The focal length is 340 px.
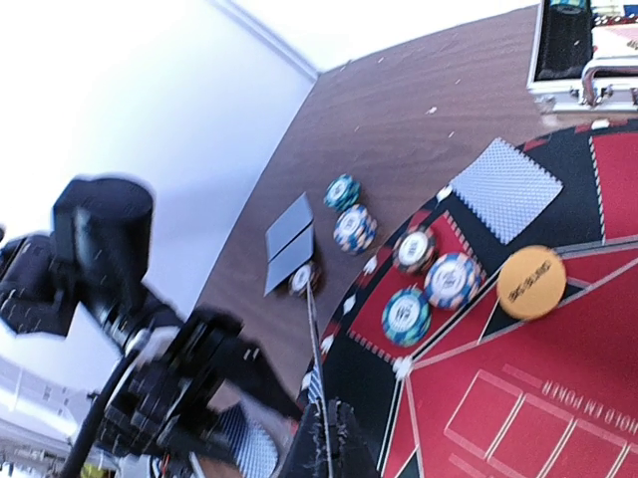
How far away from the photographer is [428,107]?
360mm

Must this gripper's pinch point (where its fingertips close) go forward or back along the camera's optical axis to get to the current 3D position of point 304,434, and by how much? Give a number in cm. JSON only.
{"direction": "back", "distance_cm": 2.0}

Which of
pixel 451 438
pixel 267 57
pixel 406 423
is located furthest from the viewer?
pixel 267 57

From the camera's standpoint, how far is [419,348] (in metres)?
0.24

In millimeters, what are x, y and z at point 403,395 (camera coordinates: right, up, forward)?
(58, -117, 225)

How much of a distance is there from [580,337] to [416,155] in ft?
0.79

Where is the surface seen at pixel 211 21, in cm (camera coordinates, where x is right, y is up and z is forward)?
(-23.2, 44.6, 57.8)

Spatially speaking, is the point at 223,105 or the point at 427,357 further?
the point at 223,105

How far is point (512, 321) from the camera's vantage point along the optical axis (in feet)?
0.63

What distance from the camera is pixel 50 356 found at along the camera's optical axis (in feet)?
1.54

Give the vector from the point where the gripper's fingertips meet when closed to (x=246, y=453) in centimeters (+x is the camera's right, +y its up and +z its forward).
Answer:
(-5.1, -8.3, 8.8)

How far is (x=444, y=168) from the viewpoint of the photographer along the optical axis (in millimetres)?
301

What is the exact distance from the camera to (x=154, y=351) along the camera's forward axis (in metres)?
0.18

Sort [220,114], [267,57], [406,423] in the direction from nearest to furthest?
1. [406,423]
2. [220,114]
3. [267,57]

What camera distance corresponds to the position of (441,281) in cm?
23.7

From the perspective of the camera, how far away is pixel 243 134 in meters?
0.65

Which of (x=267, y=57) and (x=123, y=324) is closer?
(x=123, y=324)

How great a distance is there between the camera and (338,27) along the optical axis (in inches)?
21.52

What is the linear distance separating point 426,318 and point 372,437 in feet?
0.33

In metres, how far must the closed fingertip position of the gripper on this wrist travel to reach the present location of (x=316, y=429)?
0.02

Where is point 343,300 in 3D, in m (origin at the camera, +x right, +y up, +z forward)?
(0.018, -0.061, 0.318)

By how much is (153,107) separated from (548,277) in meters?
0.64

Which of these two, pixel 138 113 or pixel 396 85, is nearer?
pixel 396 85

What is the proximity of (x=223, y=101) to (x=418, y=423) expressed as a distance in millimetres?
636

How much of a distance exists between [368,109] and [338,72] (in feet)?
0.68

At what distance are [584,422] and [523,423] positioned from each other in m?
0.04

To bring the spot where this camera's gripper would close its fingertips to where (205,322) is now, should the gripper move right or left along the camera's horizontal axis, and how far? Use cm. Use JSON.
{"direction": "left", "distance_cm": 7.5}
